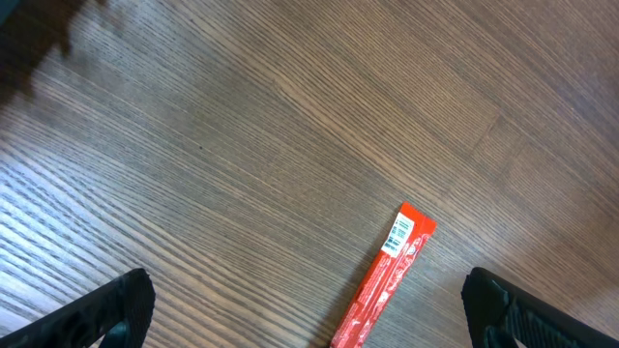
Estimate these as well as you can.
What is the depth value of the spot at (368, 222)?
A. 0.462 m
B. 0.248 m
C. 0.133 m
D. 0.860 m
B
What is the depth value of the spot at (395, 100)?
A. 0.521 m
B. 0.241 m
B
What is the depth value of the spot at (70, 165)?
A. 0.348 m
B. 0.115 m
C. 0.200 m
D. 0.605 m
C
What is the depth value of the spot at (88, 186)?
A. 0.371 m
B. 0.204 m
B
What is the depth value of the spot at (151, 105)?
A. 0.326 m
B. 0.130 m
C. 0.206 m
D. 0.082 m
C
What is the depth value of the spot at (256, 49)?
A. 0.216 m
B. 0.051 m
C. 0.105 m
A
